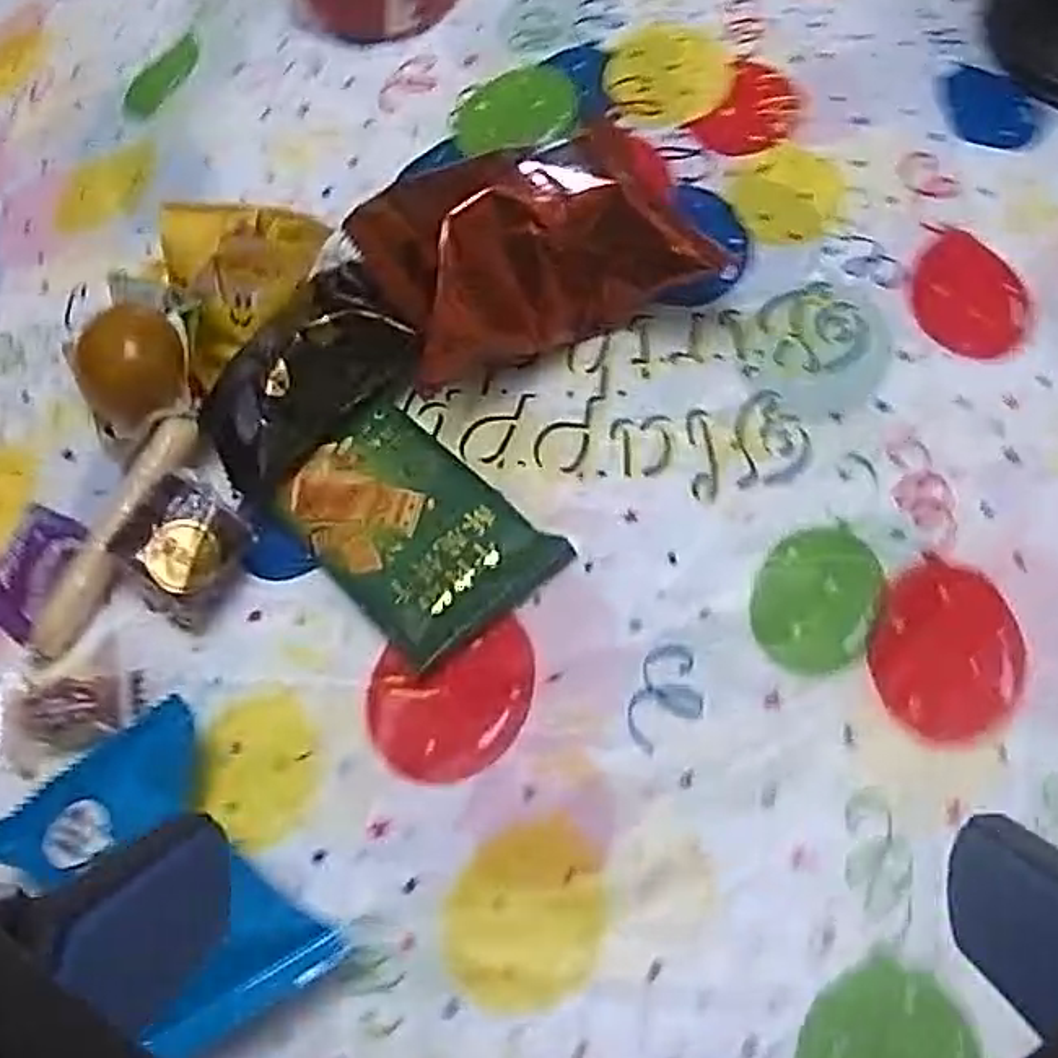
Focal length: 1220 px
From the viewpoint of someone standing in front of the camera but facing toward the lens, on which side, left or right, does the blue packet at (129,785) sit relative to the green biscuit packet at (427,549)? right
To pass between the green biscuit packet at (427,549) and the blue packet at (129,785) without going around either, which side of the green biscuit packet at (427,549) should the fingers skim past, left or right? left
